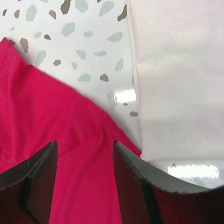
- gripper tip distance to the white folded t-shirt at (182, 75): 12.2 cm
